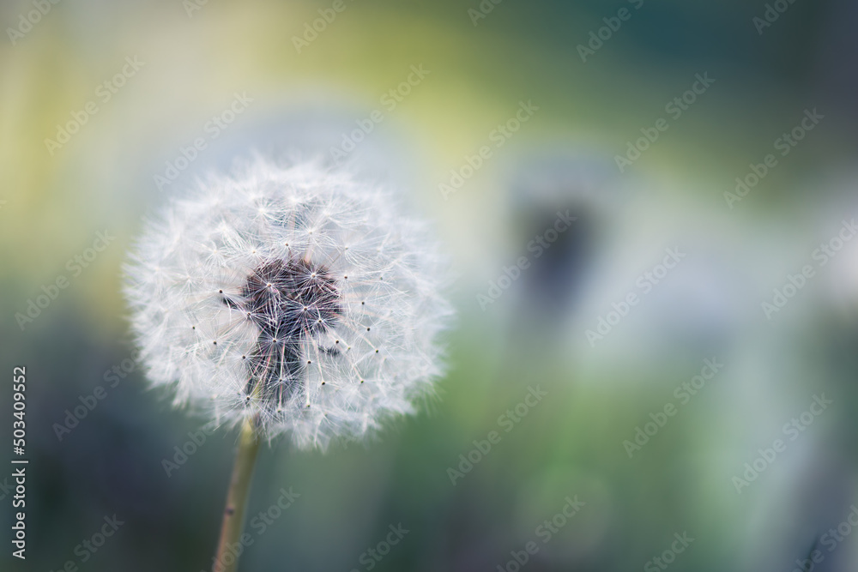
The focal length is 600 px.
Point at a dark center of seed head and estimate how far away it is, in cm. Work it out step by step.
Location: (287, 316)
Endpoints: (268, 388), (301, 258)
Size in pixels = sqrt((301 - 268)^2 + (388 - 258)^2) = 134 px
Physical size ≈ 1.8 cm
Depth = focal length * physical size / size in pixels = 600 * 1.8 / 134 = 8.1 cm
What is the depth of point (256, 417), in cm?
7.9
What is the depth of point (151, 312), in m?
0.091
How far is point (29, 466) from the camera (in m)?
0.118
